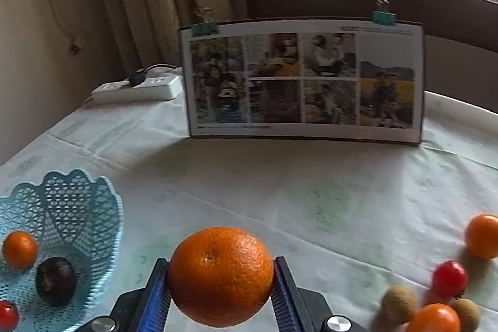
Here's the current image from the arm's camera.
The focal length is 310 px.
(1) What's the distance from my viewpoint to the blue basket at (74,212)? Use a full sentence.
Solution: The blue basket at (74,212) sits 11.5in from the camera.
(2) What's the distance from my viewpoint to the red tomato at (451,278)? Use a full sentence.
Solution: The red tomato at (451,278) sits 6.6in from the camera.
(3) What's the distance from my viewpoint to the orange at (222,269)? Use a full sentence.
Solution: The orange at (222,269) sits 3.9in from the camera.
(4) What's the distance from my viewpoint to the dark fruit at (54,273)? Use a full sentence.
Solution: The dark fruit at (54,273) sits 8.8in from the camera.
